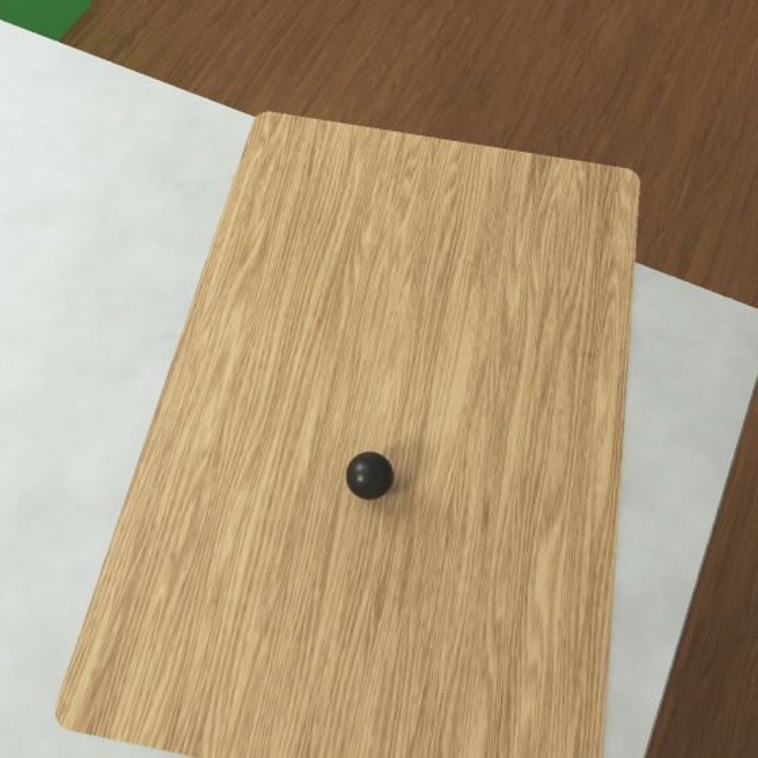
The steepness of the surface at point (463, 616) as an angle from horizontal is 0 deg.
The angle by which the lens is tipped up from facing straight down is 26 deg.
